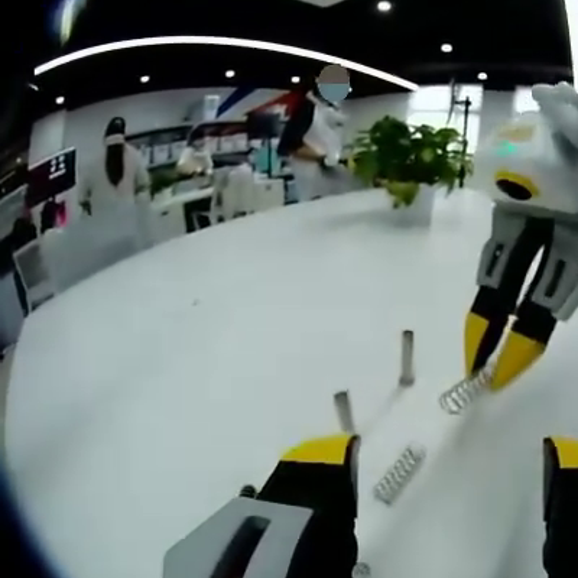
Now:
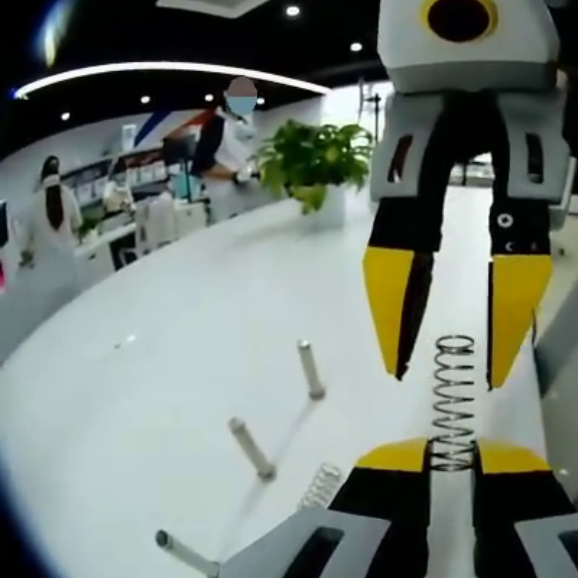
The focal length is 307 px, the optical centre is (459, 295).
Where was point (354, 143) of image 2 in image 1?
[449, 147]
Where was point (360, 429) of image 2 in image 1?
[445, 416]
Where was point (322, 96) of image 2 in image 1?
[412, 92]
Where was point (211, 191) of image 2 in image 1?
[295, 170]
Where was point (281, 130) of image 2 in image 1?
[377, 125]
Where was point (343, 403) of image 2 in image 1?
[431, 392]
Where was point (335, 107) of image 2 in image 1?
[424, 104]
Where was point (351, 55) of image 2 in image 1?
[442, 56]
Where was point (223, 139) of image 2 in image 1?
[313, 123]
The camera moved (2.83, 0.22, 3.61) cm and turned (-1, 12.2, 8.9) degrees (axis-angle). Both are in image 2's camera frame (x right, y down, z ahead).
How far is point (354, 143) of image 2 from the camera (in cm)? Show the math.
Same point in image 1: (449, 147)
Lens distortion: too large to triangulate
Estimated depth ≈ 74.8 cm
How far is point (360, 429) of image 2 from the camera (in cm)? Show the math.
Same point in image 1: (445, 416)
Lens distortion: too large to triangulate
Estimated depth ≈ 21.7 cm
